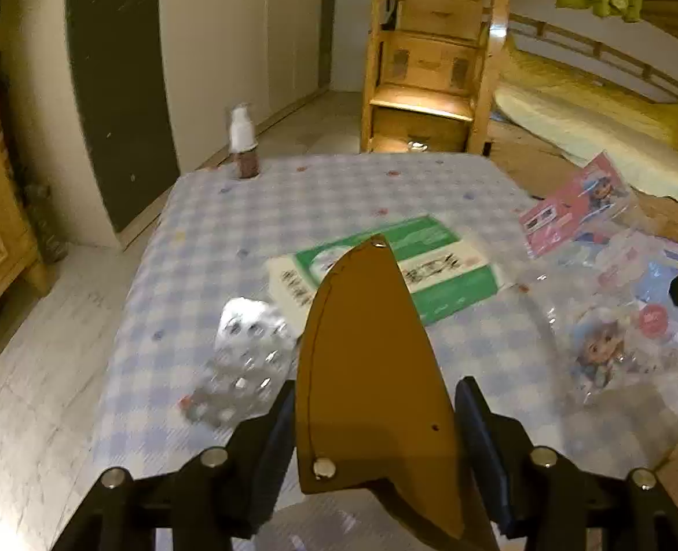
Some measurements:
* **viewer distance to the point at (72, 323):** 31.7 inches
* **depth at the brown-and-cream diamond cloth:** no brown-and-cream diamond cloth in this image
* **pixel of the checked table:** (322, 189)
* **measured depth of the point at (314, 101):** 89.6 inches
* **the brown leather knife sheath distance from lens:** 4.5 inches
